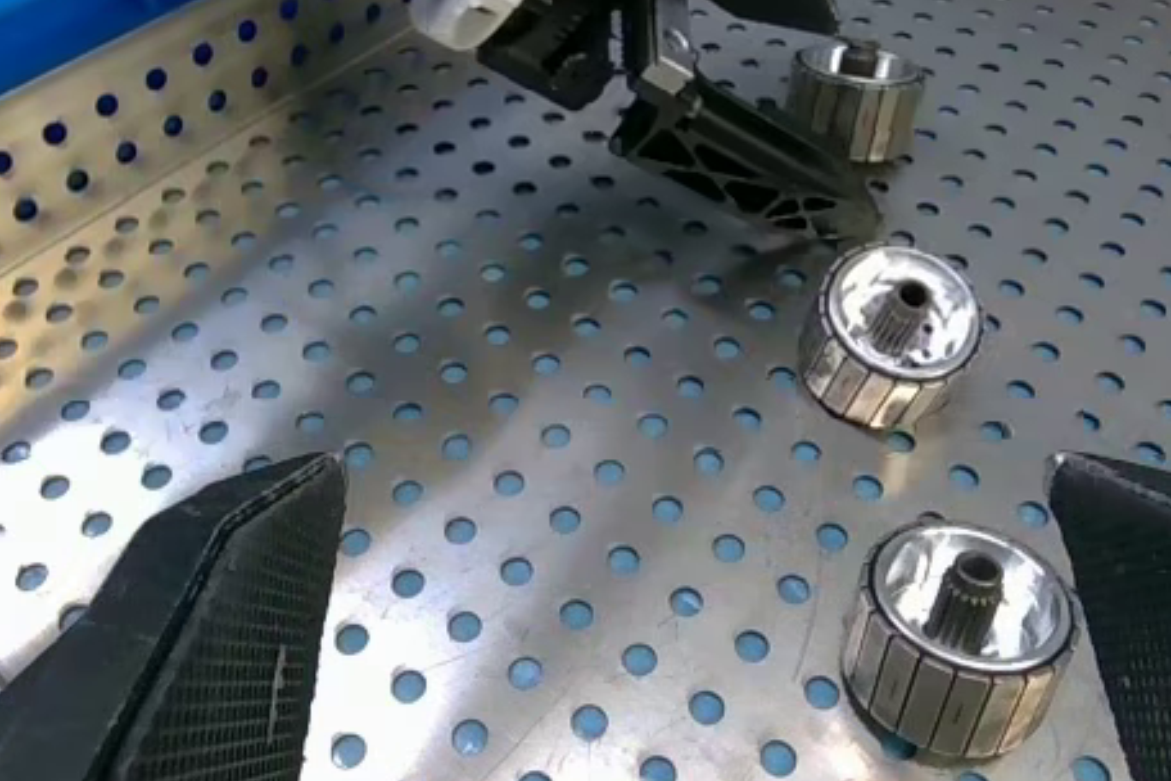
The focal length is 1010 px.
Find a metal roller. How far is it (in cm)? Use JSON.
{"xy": [959, 646], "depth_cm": 16.2}
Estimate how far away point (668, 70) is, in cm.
20.6
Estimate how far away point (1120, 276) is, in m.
0.257
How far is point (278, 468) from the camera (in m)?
0.093
